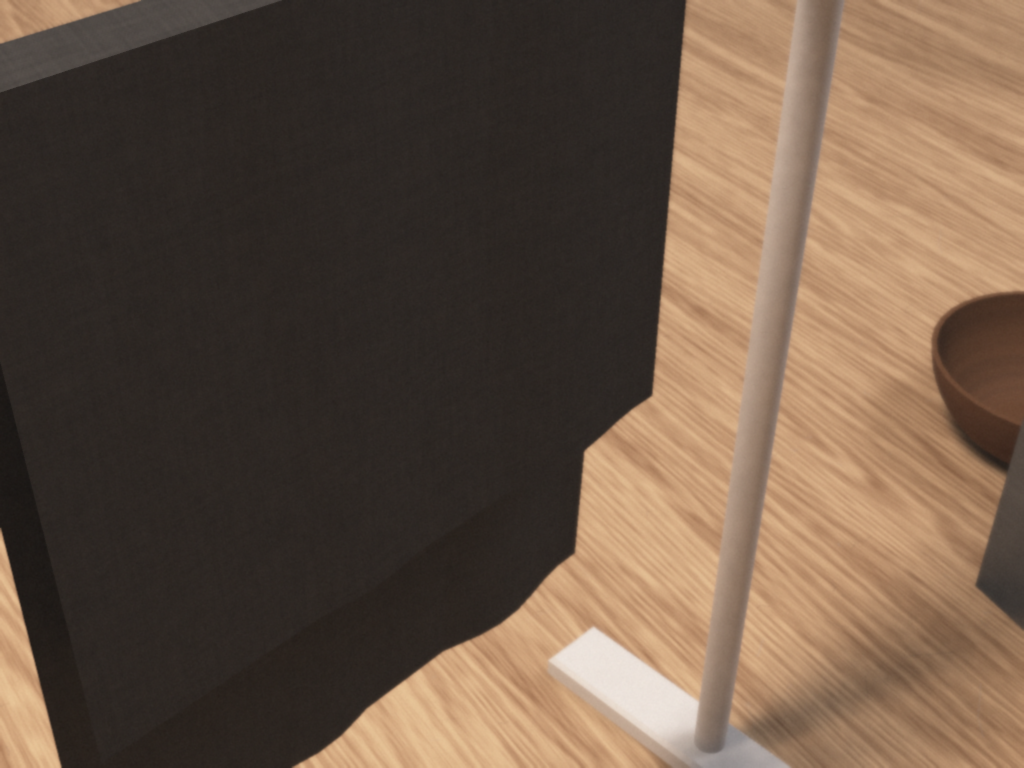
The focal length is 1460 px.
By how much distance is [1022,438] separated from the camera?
653 mm

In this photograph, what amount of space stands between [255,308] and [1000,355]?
2.057 ft

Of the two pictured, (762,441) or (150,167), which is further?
(762,441)

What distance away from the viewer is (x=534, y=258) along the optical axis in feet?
1.18

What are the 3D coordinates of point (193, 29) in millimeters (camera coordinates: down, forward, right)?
(-63, 260, -57)

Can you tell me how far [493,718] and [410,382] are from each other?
0.33 m

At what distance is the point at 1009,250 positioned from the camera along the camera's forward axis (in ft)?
3.16

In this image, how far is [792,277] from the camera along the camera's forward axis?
0.47 m

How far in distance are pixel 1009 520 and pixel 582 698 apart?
0.21m

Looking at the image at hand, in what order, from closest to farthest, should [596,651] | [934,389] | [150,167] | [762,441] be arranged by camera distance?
1. [150,167]
2. [762,441]
3. [596,651]
4. [934,389]

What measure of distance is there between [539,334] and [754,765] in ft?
1.00

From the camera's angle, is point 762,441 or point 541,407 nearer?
point 541,407

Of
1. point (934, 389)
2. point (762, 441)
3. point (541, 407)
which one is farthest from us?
point (934, 389)

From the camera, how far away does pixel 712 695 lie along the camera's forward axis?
0.59 metres

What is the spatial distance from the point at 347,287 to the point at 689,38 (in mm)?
972

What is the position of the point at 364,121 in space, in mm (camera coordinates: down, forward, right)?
(-54, 298, -30)

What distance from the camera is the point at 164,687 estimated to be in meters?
0.33

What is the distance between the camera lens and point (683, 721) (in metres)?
0.62

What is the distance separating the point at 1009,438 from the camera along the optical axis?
738 mm

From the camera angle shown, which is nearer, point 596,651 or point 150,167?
point 150,167

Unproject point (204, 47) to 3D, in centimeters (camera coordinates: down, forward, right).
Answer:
(-6.1, 26.3, -5.5)

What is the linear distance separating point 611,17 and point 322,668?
19.4 centimetres

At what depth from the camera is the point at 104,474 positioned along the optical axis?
0.29 m
